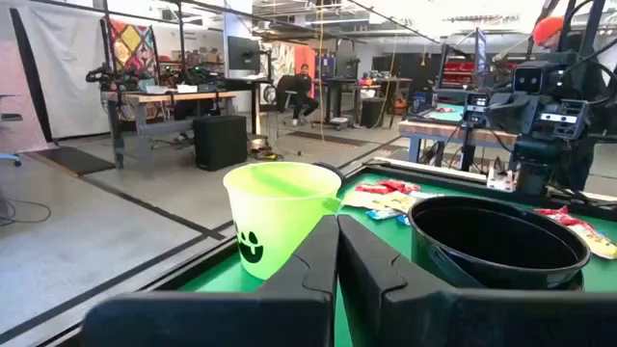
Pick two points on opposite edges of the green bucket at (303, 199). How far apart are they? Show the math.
Real span ~ 12.3 cm
Edges: (236, 226), (340, 203)
Apparent span = sqrt((340 - 236)**2 + (226 - 203)**2) = 107 px
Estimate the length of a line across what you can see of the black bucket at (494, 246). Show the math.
Real span ~ 13.7 cm
Edges: (412, 239), (586, 247)
Apparent span = sqrt((586 - 412)**2 + (247 - 239)**2) = 174 px
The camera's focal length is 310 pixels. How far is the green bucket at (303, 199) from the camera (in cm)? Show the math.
Distance from the camera = focal length * real span / apparent span = 310 * 12.3 / 107 = 35.6 cm
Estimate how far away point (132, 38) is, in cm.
413.2
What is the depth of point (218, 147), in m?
3.560
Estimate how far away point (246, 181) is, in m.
0.433
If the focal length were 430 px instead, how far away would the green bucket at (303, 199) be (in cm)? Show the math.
Distance from the camera = focal length * real span / apparent span = 430 * 12.3 / 107 = 49.4 cm
